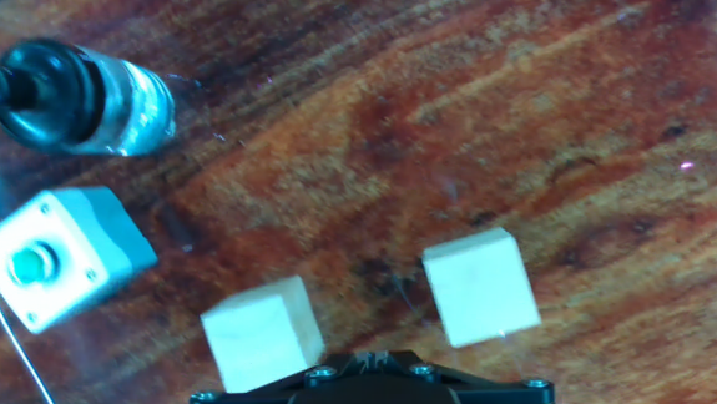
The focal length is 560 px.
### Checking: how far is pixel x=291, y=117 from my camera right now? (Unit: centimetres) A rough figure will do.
42

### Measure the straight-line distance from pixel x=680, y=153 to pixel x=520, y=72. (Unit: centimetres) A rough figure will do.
13

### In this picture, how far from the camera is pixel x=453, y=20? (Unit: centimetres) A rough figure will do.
41

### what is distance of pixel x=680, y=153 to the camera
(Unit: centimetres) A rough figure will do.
40

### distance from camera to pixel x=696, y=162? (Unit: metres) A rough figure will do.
0.40

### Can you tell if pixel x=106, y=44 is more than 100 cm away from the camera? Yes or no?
No

